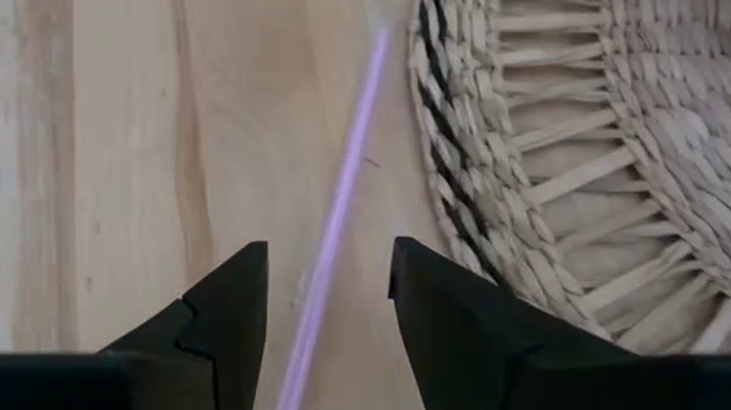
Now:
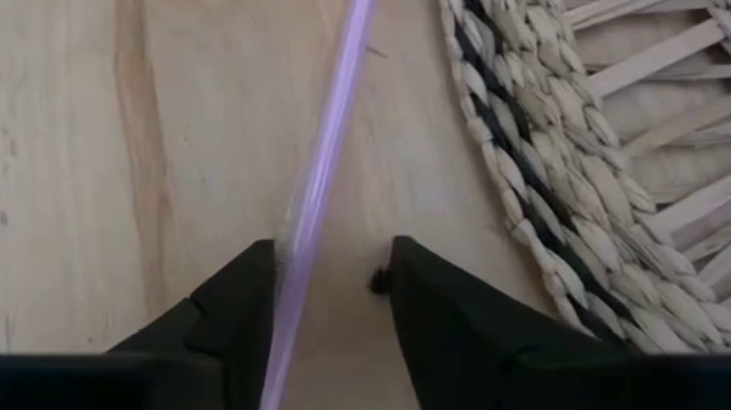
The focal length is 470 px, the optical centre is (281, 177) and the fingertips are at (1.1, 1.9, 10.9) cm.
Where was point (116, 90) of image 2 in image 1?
[175, 185]
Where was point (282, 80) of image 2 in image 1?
[301, 180]
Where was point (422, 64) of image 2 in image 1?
[406, 175]
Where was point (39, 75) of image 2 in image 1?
[118, 172]
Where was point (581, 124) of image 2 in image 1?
[526, 224]
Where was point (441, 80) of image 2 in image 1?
[421, 187]
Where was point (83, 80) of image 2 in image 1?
[151, 175]
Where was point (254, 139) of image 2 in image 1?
[280, 224]
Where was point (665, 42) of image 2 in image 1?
[590, 162]
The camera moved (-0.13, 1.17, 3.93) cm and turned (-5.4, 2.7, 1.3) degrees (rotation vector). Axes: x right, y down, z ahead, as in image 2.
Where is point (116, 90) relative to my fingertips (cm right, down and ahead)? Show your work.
In image 1: (175, 185)
Lens distortion: small
With the camera's turn undone = (175, 185) rotated by (5.4, -2.7, -1.3) degrees = (151, 143)
Parallax in y = 143 - 90 = 53 px
Pixels from centre = 143 - 177 = -34 px
Depth = (focal length * move down - pixels from centre * move ahead) / parallax = (470 * 1.17 - (-34) * 3.93) / 53 = (549.9 - (-133.62)) / 53 = 683.52 / 53 = 12.9 cm
Right of the camera = (x - centre x) * depth / focal length = (116 - 281) * 12.9 / 470 = -4.5 cm
Down from the camera = (y - centre y) * depth / focal length = (90 - 177) * 12.9 / 470 = -2.4 cm
From the fingertips = (right, down, depth) - fingertips = (-4.5, -2.4, 12.9) - (1.1, 1.9, 10.9) = (-5.6, -4.3, 2.0) cm
If I closed now, would that point be between the fingertips? no
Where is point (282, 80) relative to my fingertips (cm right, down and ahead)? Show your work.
In image 1: (301, 180)
Lens distortion: small
With the camera's turn undone = (301, 180) rotated by (5.4, -2.7, -1.3) degrees = (278, 135)
Parallax in y = 135 - 80 = 55 px
Pixels from centre = 135 - 177 = -42 px
Depth = (focal length * move down - pixels from centre * move ahead) / parallax = (470 * 1.17 - (-42) * 3.93) / 55 = (549.9 - (-165.06)) / 55 = 714.96 / 55 = 13.0 cm
Right of the camera = (x - centre x) * depth / focal length = (282 - 281) * 13.0 / 470 = 0.0 cm
Down from the camera = (y - centre y) * depth / focal length = (80 - 177) * 13.0 / 470 = -2.7 cm
From the fingertips = (right, down, depth) - fingertips = (0.0, -2.7, 13.0) - (1.1, 1.9, 10.9) = (-1.1, -4.6, 2.1) cm
If I closed now, would that point be between the fingertips? no
